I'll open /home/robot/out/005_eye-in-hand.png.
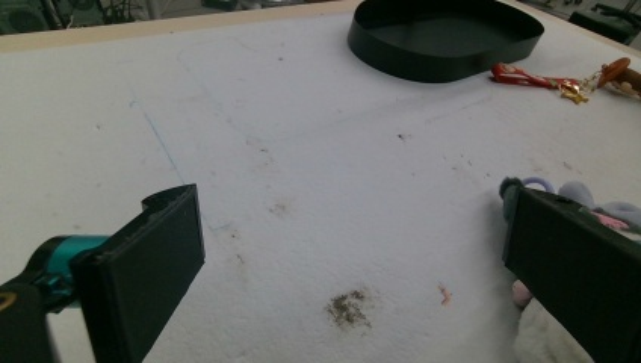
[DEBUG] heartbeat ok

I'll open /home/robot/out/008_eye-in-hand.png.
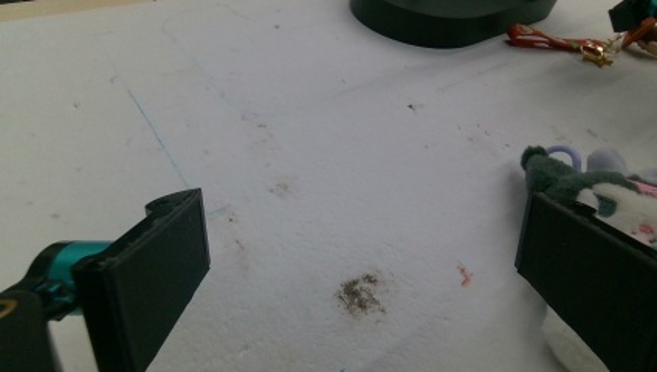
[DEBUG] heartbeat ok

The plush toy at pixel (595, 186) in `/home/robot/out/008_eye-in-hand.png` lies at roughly 6.1 inches from the camera.
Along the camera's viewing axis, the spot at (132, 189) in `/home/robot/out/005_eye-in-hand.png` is 8.1 inches out.
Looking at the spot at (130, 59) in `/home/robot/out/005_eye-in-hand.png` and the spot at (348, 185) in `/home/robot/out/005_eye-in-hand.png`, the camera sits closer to the spot at (348, 185) in `/home/robot/out/005_eye-in-hand.png`.
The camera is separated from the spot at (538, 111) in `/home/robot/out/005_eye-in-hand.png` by 13.4 inches.
